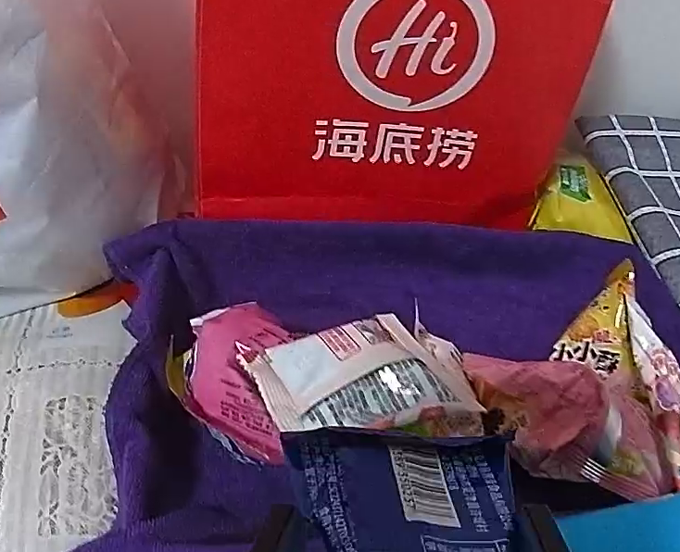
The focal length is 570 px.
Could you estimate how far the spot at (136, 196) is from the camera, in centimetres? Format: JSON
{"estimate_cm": 32.1}
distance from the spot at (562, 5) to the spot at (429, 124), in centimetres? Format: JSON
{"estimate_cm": 10.5}
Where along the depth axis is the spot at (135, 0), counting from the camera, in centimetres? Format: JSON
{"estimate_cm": 33.3}
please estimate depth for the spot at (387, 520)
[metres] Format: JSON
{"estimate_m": 0.100}
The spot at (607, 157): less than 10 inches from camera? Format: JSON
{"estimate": false}
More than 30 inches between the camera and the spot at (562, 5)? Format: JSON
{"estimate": false}
